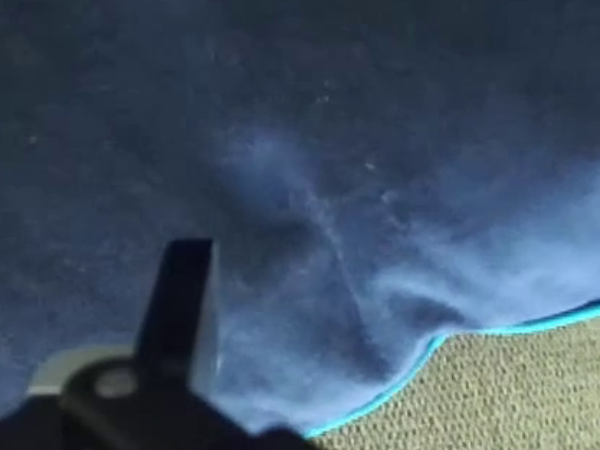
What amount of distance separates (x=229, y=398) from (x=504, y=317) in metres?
0.076

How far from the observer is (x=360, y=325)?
0.891 feet

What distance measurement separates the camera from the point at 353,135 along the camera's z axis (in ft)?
0.798

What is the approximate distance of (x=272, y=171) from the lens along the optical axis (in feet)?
0.812

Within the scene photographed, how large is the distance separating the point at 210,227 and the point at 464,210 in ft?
0.197

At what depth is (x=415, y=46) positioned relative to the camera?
0.238 metres

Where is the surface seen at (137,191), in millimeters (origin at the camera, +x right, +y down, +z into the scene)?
(-38, -8, 250)

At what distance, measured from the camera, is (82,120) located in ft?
0.807

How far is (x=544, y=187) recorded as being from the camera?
0.808ft

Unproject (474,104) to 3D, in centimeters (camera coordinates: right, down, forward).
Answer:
(4.0, -2.8, 24.0)

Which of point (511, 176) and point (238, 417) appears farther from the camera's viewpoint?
point (238, 417)

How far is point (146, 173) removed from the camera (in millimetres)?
248

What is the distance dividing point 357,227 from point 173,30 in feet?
0.209

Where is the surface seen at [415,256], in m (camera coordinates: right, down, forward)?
(0.028, 0.007, 0.257)

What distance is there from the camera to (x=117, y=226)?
0.827 feet

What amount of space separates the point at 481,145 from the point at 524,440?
20.9cm

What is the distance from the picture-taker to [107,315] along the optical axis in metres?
0.259

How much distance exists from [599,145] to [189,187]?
96 millimetres

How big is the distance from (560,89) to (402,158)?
39mm
